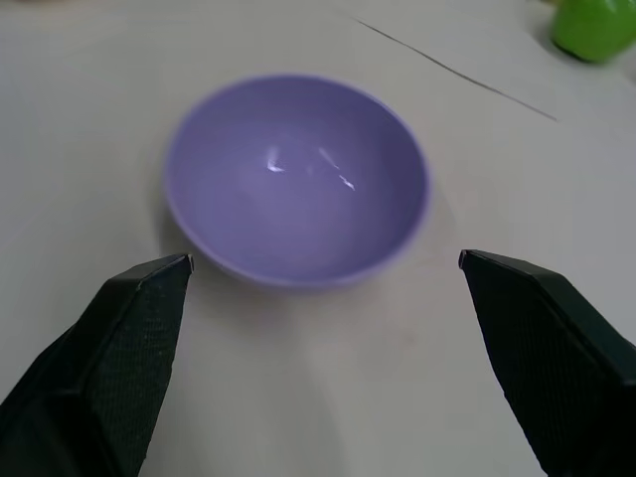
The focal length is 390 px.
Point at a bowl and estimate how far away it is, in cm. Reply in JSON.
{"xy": [296, 178], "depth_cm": 24.9}
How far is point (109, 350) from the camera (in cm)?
6.1
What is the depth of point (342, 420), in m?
0.19
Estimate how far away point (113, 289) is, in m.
0.07
